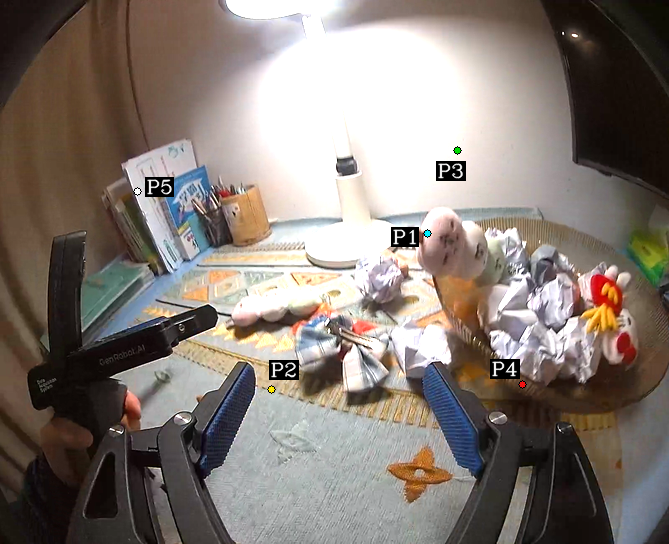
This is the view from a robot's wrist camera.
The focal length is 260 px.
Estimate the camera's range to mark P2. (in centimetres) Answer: approximately 22.9 cm
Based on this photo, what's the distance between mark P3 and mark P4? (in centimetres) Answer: approximately 39.7 cm
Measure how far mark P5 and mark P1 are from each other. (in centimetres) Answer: approximately 59.5 cm
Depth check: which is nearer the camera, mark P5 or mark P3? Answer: mark P3
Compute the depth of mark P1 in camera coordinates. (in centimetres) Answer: approximately 18.2 cm
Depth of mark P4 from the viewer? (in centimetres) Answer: approximately 11.4 cm
